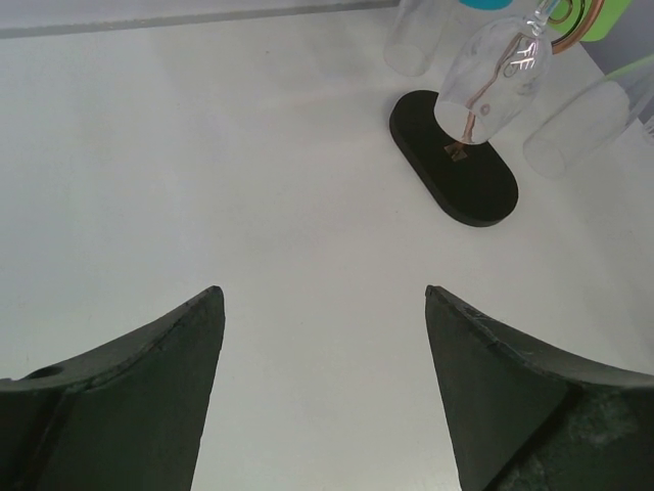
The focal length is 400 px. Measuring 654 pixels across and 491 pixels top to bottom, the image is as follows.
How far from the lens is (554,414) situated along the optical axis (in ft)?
0.211

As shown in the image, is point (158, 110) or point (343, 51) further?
point (343, 51)

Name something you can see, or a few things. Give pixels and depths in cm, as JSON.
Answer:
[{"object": "bare white table", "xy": [204, 153], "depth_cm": 48.0}]

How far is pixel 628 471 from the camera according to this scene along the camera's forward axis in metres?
0.054

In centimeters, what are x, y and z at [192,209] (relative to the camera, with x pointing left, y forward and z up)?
(15.5, 44.8, 4.2)

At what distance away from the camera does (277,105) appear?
53.2 centimetres

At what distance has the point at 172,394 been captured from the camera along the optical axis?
0.323 feet

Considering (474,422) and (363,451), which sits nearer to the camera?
(474,422)

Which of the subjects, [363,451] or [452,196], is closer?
[363,451]

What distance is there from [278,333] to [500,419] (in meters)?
0.342

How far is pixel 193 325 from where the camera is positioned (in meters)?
0.114

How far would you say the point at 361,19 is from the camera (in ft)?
2.097

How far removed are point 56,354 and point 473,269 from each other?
1.483 feet

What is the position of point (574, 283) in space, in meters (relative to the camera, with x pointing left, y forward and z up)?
(-0.316, 0.509, -0.048)

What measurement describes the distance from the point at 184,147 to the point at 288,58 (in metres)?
0.213

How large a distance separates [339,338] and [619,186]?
1.652 feet

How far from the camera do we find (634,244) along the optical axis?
21.95 inches

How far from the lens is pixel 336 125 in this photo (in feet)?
1.765
